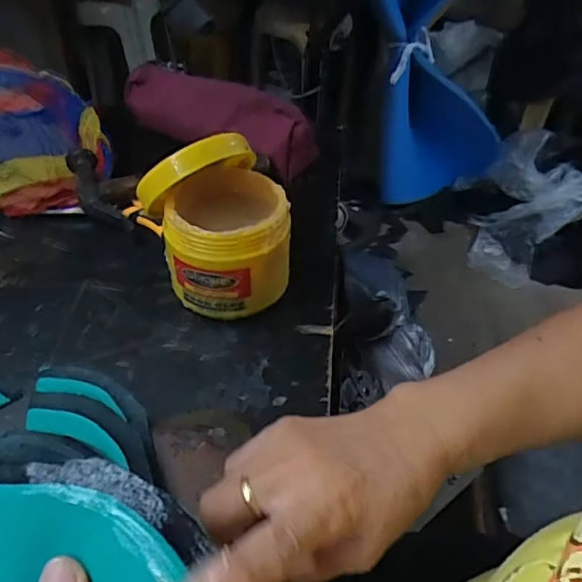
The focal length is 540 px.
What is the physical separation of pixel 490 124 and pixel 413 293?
0.758 meters

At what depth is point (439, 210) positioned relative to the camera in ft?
5.625

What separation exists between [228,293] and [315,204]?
0.589ft

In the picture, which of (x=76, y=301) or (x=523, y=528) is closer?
(x=76, y=301)

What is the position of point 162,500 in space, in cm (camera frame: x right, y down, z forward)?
(-5.1, 8.3, 21.5)

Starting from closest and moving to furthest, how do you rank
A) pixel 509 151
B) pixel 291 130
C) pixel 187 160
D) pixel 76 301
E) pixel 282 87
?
pixel 187 160 < pixel 76 301 < pixel 291 130 < pixel 509 151 < pixel 282 87

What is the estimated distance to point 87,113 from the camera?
0.565 m

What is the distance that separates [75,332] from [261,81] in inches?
79.83

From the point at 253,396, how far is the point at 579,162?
1444 mm

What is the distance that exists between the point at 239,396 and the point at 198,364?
0.142 feet

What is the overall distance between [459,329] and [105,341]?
3.693ft

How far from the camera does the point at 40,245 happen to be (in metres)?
0.493

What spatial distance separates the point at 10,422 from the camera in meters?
0.364

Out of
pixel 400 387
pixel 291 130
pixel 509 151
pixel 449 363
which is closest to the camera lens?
pixel 400 387

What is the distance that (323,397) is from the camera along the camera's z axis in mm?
384

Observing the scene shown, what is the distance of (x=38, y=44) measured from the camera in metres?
1.494

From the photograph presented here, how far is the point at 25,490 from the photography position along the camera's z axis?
0.218m

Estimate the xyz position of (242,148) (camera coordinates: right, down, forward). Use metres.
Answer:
(-0.036, -0.105, 0.403)

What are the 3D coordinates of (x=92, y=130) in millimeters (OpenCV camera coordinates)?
(-205, -165, 559)

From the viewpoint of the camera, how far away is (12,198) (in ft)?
1.674

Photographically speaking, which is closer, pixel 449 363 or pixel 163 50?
pixel 449 363

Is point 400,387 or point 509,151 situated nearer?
point 400,387

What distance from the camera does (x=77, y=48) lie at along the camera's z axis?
176.0cm
